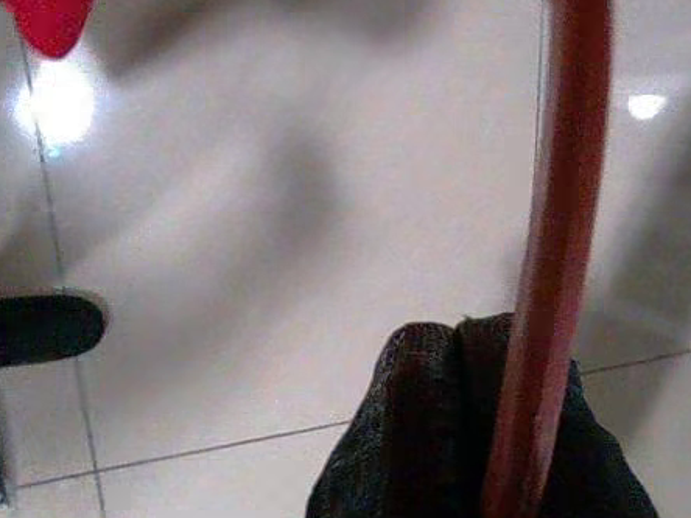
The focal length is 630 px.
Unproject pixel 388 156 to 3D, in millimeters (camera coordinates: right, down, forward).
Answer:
(48, -112, 689)

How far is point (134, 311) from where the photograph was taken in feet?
2.111

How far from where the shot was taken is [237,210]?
653mm

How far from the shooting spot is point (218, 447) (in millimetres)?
696

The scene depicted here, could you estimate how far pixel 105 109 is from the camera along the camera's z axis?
0.606 m

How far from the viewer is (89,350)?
63.3 cm

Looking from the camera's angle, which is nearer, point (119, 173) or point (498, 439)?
point (498, 439)

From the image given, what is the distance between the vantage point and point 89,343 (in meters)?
0.627

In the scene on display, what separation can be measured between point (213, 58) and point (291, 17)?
3.39 inches

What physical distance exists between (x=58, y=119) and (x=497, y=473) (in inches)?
24.53

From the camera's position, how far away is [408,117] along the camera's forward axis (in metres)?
0.685

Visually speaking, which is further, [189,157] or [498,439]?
[189,157]

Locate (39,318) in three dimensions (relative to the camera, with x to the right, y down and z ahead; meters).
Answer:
(-0.282, 0.055, 0.605)

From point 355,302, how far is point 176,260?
19.8 cm

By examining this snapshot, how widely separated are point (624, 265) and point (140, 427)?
2.131ft

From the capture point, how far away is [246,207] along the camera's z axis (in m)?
0.655
